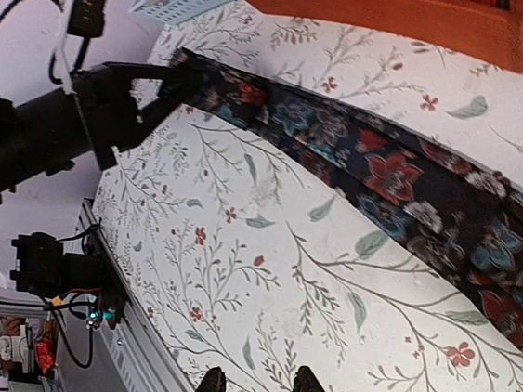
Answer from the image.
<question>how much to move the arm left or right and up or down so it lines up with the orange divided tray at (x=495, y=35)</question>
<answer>right 128 mm and up 125 mm</answer>
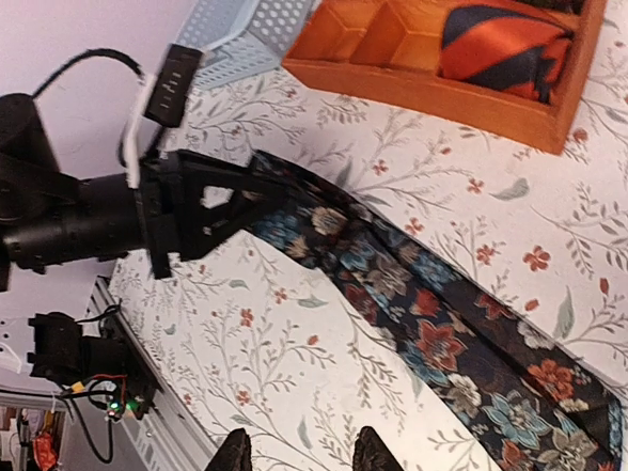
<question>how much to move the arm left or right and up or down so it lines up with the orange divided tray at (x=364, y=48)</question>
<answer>right 58 mm and up 130 mm</answer>
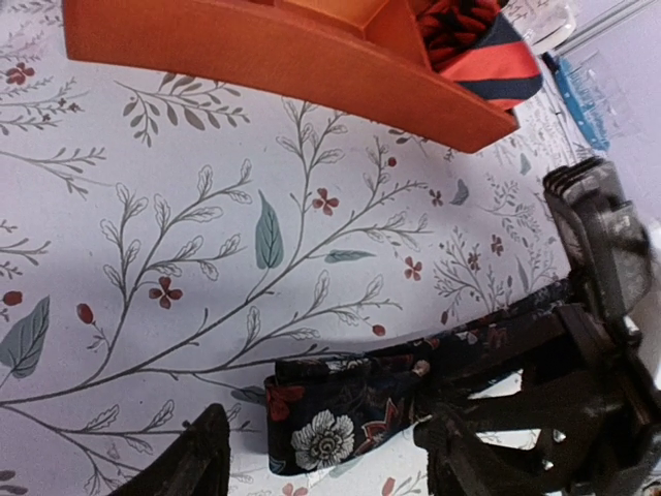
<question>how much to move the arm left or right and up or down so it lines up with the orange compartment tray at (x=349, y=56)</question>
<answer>right 10 mm and up 102 mm</answer>
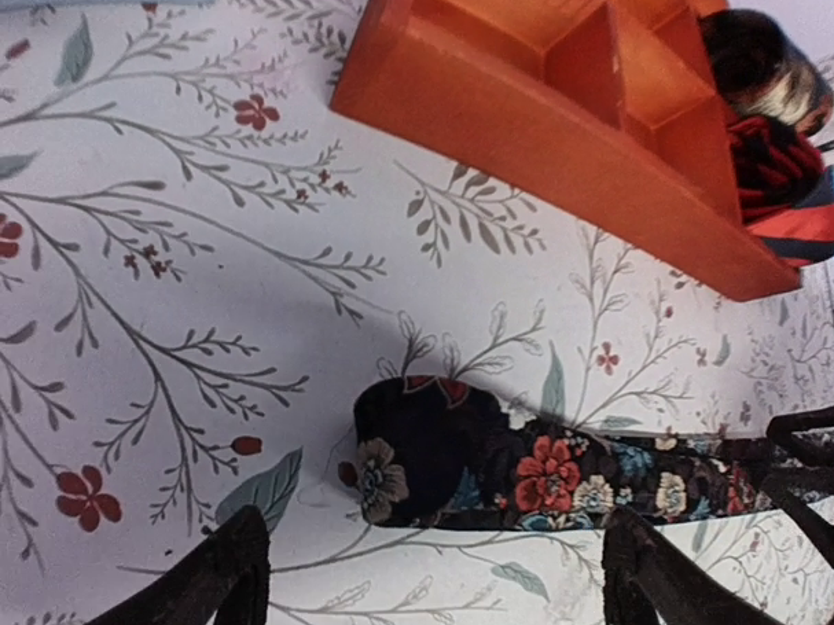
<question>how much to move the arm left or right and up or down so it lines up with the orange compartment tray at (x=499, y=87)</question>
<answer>right 18 mm and up 88 mm</answer>
